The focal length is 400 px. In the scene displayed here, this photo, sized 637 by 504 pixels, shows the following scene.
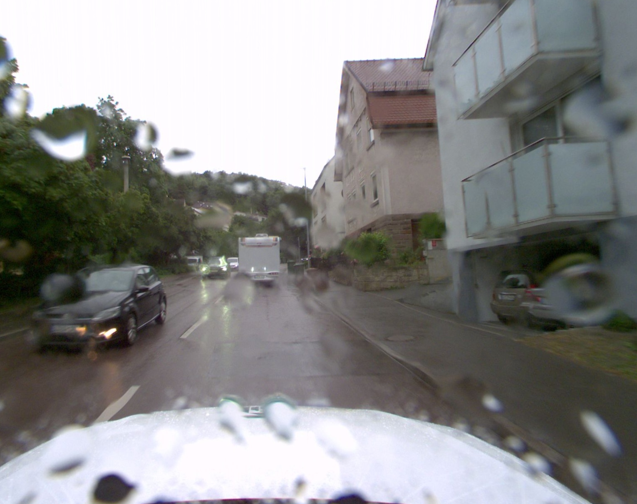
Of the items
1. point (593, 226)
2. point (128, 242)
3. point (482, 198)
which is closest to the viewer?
point (593, 226)

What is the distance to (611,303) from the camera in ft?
25.2

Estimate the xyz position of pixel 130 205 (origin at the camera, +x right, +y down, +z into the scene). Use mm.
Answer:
(-8198, -2001, 16417)

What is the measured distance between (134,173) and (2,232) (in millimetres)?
28283

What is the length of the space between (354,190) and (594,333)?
61.3ft

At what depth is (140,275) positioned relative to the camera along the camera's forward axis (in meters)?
8.70

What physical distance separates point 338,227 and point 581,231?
2719 cm

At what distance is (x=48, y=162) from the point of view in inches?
364

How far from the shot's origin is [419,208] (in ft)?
63.9

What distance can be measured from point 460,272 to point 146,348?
9392 millimetres

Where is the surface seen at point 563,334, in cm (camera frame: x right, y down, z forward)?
(354, 122, 669)

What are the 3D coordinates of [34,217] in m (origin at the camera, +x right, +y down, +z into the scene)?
(-7.15, -0.86, 9.12)

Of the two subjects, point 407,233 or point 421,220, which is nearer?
point 421,220

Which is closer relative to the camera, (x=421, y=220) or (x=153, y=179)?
(x=421, y=220)

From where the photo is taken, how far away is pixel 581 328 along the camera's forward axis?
7.27 m

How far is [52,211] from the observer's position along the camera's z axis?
947 centimetres

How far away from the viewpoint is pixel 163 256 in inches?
1273

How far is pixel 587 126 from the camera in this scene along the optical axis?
27.1 ft

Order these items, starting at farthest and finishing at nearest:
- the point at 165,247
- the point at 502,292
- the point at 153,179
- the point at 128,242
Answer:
the point at 153,179 > the point at 165,247 > the point at 128,242 > the point at 502,292

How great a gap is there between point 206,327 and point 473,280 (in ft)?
27.2

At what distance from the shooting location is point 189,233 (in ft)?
107

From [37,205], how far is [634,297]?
39.4 ft

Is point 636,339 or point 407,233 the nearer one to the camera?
point 636,339
